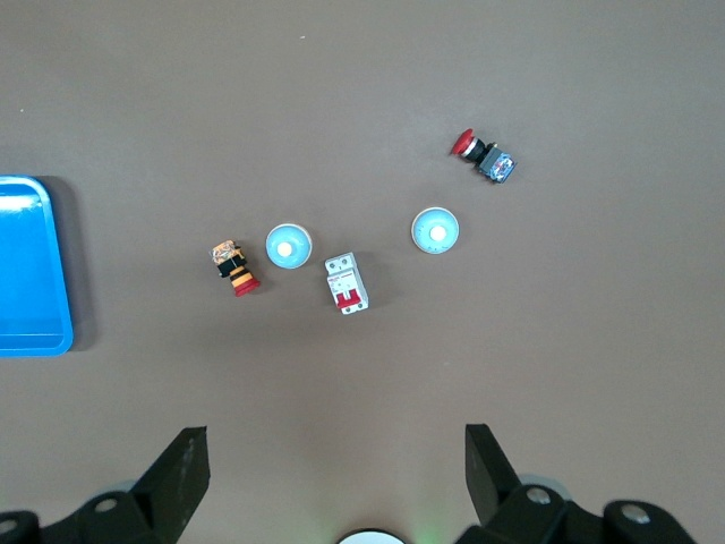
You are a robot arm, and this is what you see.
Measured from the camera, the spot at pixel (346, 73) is 0.58 metres away.
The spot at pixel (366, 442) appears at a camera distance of 0.68 metres.
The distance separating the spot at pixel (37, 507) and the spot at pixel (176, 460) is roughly 0.86 metres.
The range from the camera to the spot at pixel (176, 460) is 0.13 metres.
